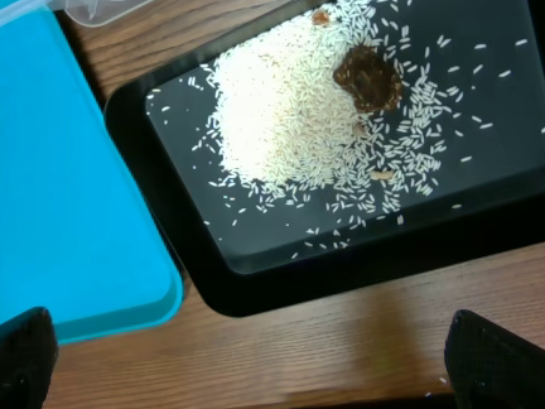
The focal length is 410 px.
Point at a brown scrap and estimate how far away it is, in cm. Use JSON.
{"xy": [366, 76], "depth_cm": 23.8}
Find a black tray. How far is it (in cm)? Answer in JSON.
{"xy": [539, 193], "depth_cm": 27.0}
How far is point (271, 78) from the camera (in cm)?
26.9
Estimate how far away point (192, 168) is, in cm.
30.9
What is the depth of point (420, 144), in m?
0.272
